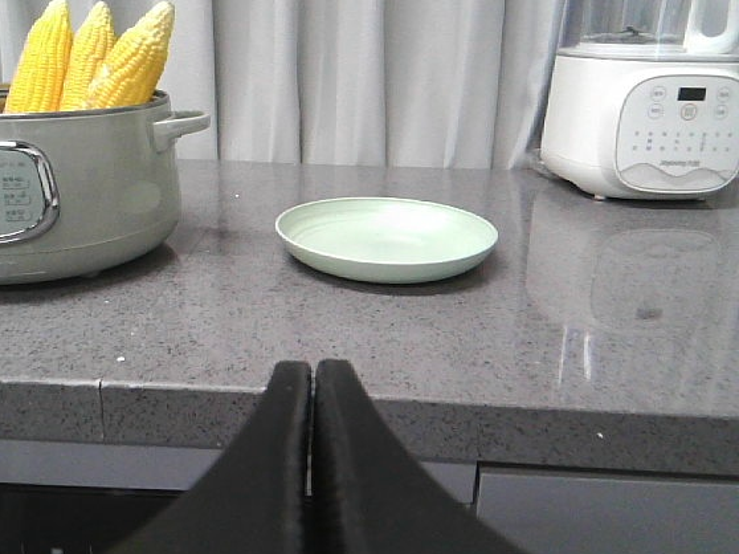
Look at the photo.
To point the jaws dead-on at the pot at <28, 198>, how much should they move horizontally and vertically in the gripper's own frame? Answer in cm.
19.6 centimeters to the left, 6.3 centimeters down
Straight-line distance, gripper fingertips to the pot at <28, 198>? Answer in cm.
approx. 39.6 centimeters
